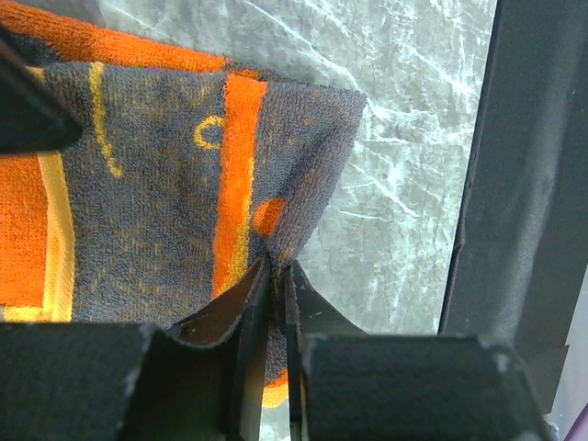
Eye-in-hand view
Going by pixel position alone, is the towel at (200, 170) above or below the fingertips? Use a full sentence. The towel at (200, 170) appears above the fingertips in the shot.
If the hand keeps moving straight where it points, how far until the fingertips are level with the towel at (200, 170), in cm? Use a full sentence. Depth-wise, along the approach, the towel at (200, 170) lies in front of the fingers by 2.4 centimetres.
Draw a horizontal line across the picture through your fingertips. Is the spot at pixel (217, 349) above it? No.
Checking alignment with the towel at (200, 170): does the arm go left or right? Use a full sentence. To grasp the towel at (200, 170), the jaws have to slide left.
